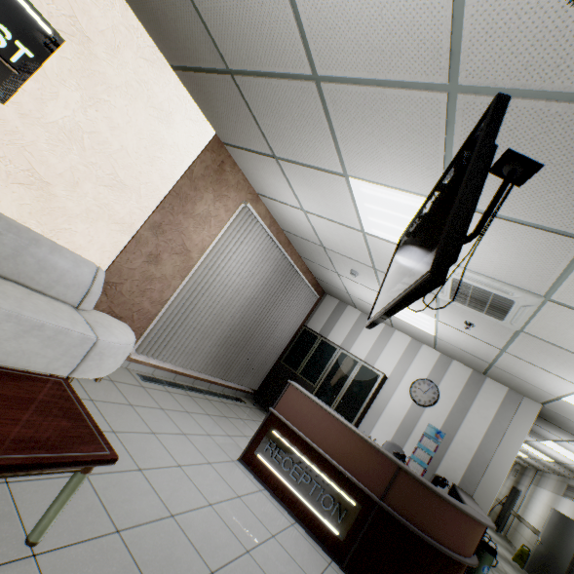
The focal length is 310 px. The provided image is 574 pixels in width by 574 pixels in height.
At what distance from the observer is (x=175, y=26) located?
2.80 meters

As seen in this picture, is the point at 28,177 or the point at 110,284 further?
the point at 110,284

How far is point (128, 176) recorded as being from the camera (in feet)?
11.7

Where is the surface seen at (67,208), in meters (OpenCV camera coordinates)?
(-2.23, -0.80, 3.26)

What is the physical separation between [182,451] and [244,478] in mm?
832

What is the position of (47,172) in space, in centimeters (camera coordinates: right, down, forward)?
(-225, -108, 302)

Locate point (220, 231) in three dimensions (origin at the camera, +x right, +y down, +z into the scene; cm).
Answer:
(-101, -85, 483)

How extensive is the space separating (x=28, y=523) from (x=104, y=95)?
11.3 ft

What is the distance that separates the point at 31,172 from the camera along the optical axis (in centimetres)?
294

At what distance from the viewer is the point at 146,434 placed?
3.24m

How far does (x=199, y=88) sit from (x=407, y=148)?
2.39 meters

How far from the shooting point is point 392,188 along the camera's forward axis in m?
2.91

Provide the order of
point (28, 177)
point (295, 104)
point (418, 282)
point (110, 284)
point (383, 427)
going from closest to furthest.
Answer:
1. point (418, 282)
2. point (295, 104)
3. point (28, 177)
4. point (110, 284)
5. point (383, 427)

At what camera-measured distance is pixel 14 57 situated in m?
2.52

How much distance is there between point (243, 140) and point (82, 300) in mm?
2591

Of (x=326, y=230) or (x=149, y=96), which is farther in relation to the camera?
(x=326, y=230)

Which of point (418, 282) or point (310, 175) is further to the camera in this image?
point (310, 175)

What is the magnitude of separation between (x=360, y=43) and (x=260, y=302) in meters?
4.75

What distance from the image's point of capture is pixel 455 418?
6.06 metres

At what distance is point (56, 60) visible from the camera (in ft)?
9.07

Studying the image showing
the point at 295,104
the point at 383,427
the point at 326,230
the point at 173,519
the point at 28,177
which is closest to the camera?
the point at 173,519

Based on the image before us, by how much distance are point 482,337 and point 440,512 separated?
254 cm

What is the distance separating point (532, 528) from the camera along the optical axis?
36.5ft
